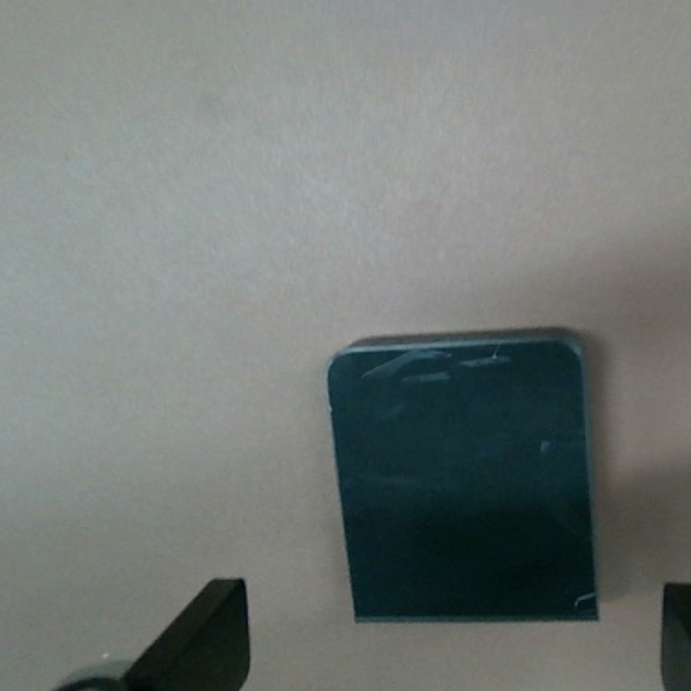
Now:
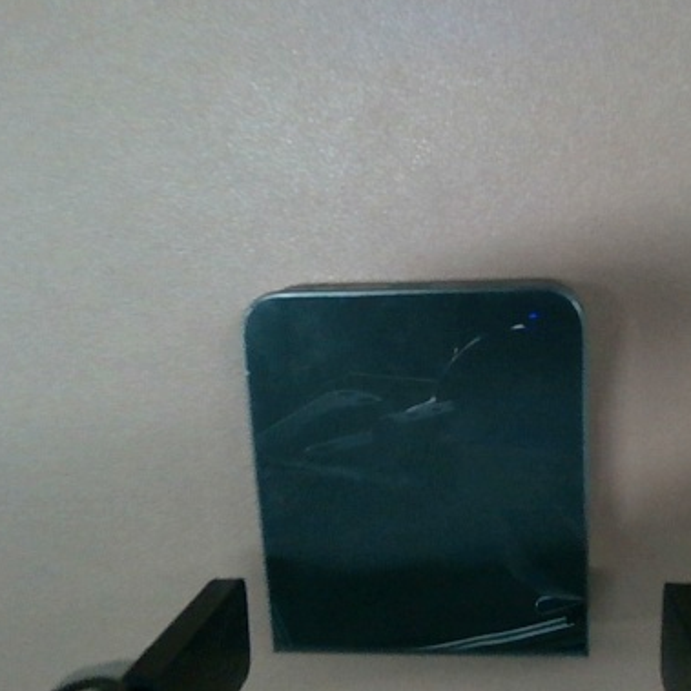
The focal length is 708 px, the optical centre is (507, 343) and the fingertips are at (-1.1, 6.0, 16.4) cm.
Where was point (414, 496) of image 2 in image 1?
[457, 498]
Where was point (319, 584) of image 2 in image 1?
[386, 568]
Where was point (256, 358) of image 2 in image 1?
[337, 397]
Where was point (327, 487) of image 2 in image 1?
[391, 493]
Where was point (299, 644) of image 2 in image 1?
[369, 615]
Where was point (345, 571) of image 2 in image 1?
[406, 558]
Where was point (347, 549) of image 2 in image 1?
[407, 541]
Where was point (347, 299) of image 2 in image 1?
[403, 353]
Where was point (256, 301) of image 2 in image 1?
[335, 355]
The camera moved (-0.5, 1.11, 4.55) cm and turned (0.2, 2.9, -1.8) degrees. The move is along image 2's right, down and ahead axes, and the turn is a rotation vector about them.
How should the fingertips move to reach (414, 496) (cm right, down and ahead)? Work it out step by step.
Match in image 1: (457, 498)
Lens distortion: small
Without the rotation = (457, 498) rotated by (-0.2, -2.9, 1.8) degrees = (416, 499)
Disparity in y = 499 − 496 = 3 px, too small to triangulate
Depth ≈ 15.1 cm
Right of the camera = (x − centre x) × depth ÷ focal length = (414 − 507) × 15.1 ÷ 708 = -2.0 cm
Down from the camera = (y − centre y) × depth ÷ focal length = (496 − 343) × 15.1 ÷ 708 = 3.3 cm
Offset = (right, down, depth) − fingertips = (-2.0, 3.3, 15.1) − (-1.1, 6.0, 16.4) = (-0.9, -2.7, -1.3) cm
If I closed now, would that point be between the fingertips? no
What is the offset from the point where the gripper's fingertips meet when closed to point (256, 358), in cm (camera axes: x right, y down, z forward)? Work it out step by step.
Match in image 1: (337, 397)
Lens distortion: small
Without the rotation = (337, 397) rotated by (-0.2, -2.9, 1.8) degrees = (297, 394)
Disparity in x = 297 − 256 = 41 px
Pixels from centre = 297 − 507 = -210 px
Depth = (focal length × move right − pixels from centre × move ahead) ÷ disparity = (708 × (-0.5) − (-210) × 4.55) ÷ 41 = (-354 − (-955.5)) ÷ 41 = 601.5 ÷ 41 = 14.7 cm
Right of the camera = (x − centre x) × depth ÷ focal length = (256 − 507) × 14.7 ÷ 708 = -5.2 cm
Down from the camera = (y − centre y) × depth ÷ focal length = (358 − 343) × 14.7 ÷ 708 = 0.3 cm
Offset = (right, down, depth) − fingertips = (-5.2, 0.3, 14.7) − (-1.1, 6.0, 16.4) = (-4.1, -5.7, -1.7) cm
If I closed now, would that point be between the fingertips? no
